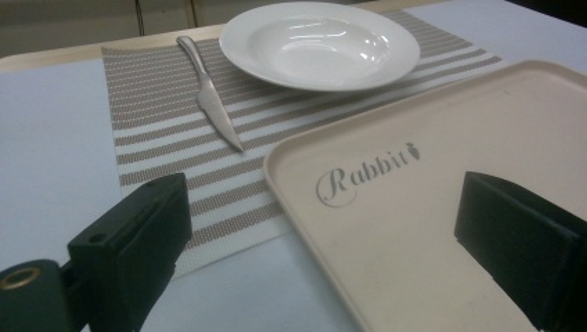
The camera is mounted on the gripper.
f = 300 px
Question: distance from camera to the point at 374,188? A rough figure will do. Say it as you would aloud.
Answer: Twenty-two centimetres.

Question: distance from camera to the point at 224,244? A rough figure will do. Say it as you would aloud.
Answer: Nineteen centimetres.

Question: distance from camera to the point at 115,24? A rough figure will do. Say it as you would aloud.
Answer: One hundred fifteen centimetres.

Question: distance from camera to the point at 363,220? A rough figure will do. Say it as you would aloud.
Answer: Twenty centimetres.

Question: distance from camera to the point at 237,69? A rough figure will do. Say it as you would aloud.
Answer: Thirty-three centimetres.

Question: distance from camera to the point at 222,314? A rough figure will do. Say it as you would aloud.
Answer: Sixteen centimetres.

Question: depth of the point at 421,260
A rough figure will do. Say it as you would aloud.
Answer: Eighteen centimetres.

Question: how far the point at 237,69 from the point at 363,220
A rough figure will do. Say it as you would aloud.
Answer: Twenty-two centimetres.

